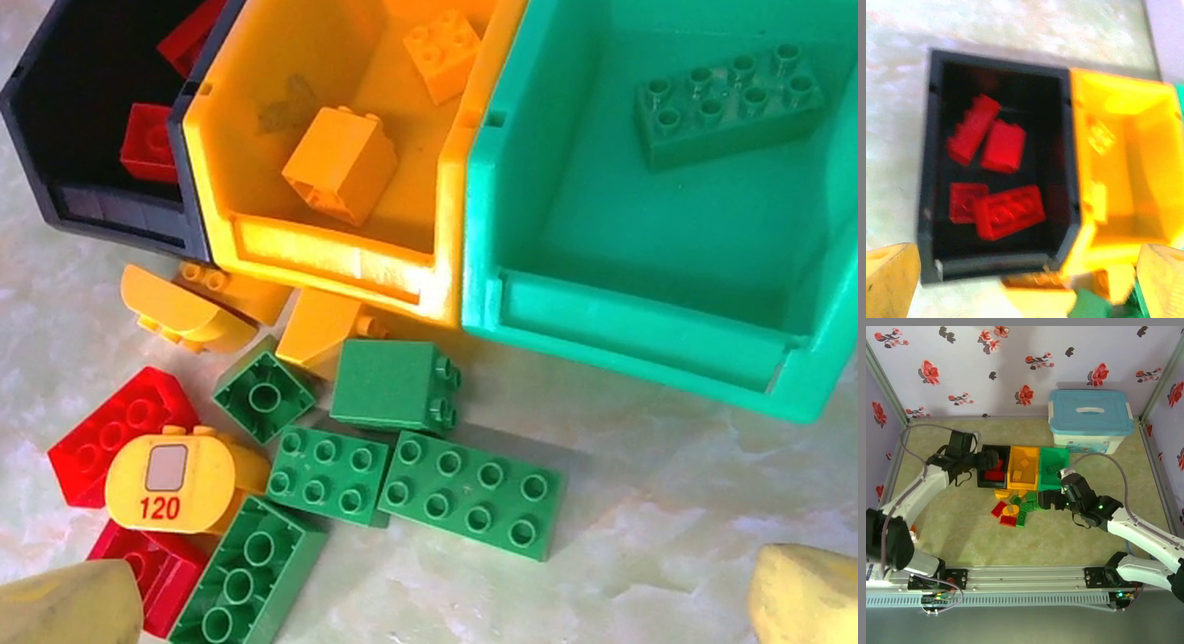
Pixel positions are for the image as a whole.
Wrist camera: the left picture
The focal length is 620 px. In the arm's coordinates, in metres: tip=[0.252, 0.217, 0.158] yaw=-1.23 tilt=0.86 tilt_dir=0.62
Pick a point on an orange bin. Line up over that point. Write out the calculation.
Orange bin: at (222, 154)
Where the gripper would land: (566, 583)
Gap right in the picture ≈ -0.114 m
Gap up in the picture ≈ 0.166 m
Picture right, in the arm's axes = (cos(yaw), sin(yaw)) = (cos(-1.23), sin(-1.23)) = (0.334, -0.942)
Picture up, in the arm's axes = (-sin(yaw), cos(yaw)) = (0.942, 0.334)
Move = gap right × picture right + gap up × picture up = -0.114 × (0.334, -0.942) + 0.166 × (0.942, 0.334) = (0.118, 0.163) m
New position = tip + move = (0.252, 0.217) + (0.118, 0.163) = (0.370, 0.380) m
Length of the move = √(0.118² + 0.163²) = 0.201 m
Lined up before the move (within 0.02 m)? 0.201 ≥ 0.02, so no
